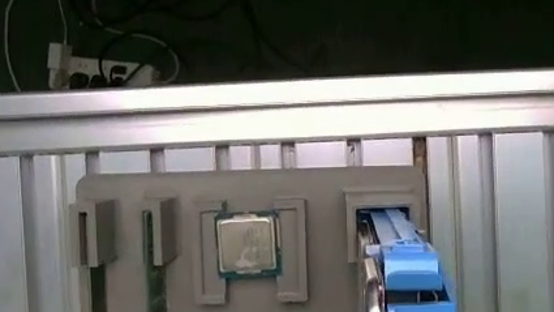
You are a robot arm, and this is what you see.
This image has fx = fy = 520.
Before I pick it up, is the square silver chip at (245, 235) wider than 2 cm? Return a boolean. True
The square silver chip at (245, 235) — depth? ~29.3 cm
